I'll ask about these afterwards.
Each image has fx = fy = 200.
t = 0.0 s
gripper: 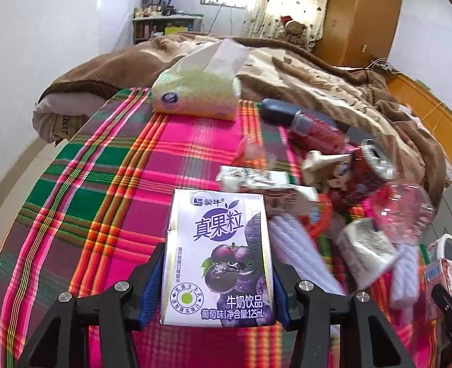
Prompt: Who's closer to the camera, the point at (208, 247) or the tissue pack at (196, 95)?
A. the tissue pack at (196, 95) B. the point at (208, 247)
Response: B

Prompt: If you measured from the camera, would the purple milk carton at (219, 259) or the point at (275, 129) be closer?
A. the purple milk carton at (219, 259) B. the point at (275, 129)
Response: A

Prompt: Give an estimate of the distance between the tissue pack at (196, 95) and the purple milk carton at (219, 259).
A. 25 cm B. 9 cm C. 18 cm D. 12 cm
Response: A

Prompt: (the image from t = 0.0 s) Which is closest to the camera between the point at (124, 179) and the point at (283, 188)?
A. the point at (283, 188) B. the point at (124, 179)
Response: A

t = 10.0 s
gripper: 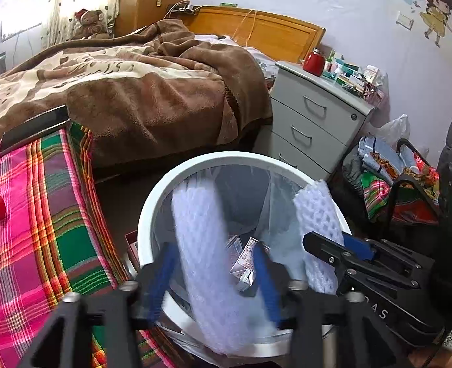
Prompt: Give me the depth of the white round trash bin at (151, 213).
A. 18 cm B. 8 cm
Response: A

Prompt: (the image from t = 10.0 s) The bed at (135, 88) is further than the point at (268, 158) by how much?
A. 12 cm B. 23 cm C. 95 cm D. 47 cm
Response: B

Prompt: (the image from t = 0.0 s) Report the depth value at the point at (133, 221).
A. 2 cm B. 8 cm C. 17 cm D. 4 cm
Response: C

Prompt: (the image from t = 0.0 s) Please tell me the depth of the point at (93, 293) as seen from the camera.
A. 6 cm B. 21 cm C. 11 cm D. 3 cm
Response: C

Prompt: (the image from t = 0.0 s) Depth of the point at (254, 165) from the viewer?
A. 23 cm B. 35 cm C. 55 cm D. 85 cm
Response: A

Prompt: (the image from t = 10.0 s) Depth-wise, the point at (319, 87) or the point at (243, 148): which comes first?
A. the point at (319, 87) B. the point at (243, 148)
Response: A

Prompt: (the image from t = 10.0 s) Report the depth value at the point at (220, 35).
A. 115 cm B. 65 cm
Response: A

